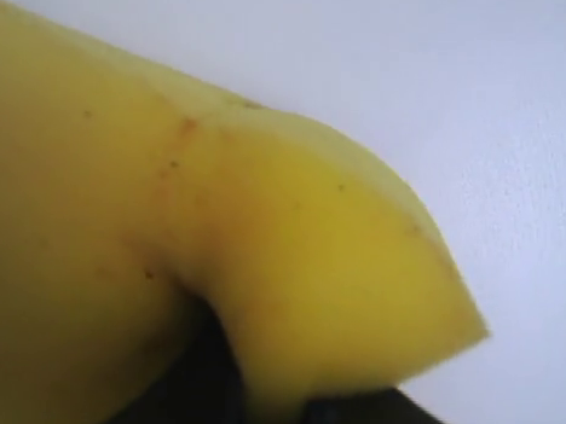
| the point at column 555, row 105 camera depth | 6.1 inches. |
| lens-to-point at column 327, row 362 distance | 3.6 inches. |
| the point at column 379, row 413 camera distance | 3.3 inches. |
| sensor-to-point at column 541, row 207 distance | 6.2 inches. |
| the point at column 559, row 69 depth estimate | 6.1 inches. |
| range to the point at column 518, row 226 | 6.2 inches. |
